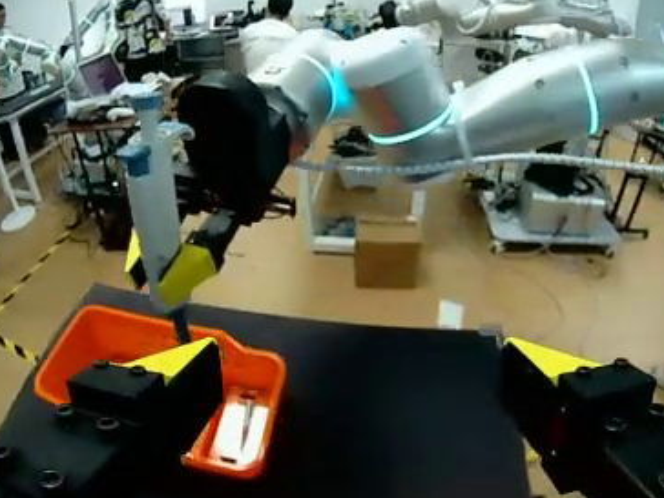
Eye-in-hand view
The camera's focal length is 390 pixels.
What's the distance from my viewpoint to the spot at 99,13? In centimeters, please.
Close to 228.4 cm.
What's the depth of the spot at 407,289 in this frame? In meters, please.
Looks like 1.701 m.
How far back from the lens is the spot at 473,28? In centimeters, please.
It's about 113.1 cm away.
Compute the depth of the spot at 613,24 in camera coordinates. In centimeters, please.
Around 116.0 cm.
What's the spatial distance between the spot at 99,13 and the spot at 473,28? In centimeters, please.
Looks like 288.7 cm.
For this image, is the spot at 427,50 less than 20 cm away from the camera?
no
